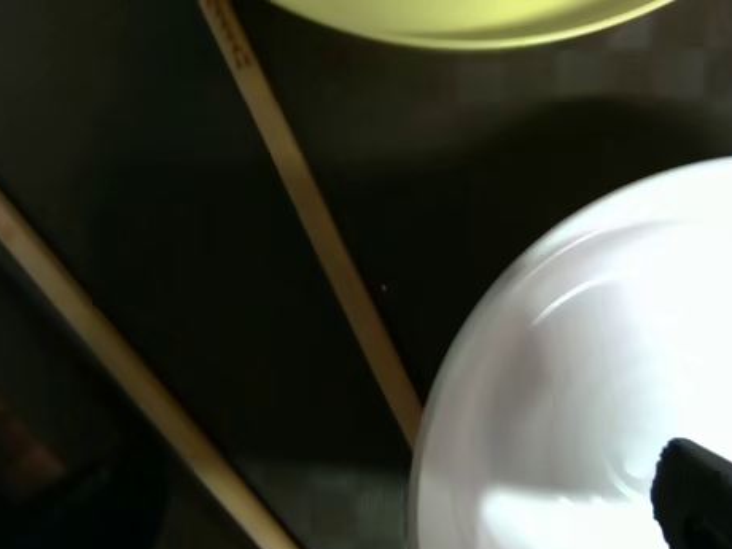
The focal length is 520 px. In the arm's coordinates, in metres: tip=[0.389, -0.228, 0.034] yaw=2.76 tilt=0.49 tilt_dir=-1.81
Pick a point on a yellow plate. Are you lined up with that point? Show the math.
Yellow plate: at (449, 24)
Spot straight below the gripper: (408, 424)
Gap right in the picture ≈ 0.010 m
Gap up in the picture ≈ 0.100 m
Picture right, in the arm's axes = (cos(yaw), sin(yaw)) = (cos(2.76), sin(2.76)) = (-0.928, 0.372)
Picture up, in the arm's axes = (-sin(yaw), cos(yaw)) = (-0.372, -0.928)
Move = gap right × picture right + gap up × picture up = 0.010 × (-0.928, 0.372) + 0.100 × (-0.372, -0.928) = (-0.046, -0.089) m
New position = tip + move = (0.389, -0.228) + (-0.046, -0.089) = (0.343, -0.317) m
Length of the move = √((-0.046)² + (-0.089)²) = 0.100 m
Lined up (within 0.02 m)? 0.100 ≥ 0.02, so no
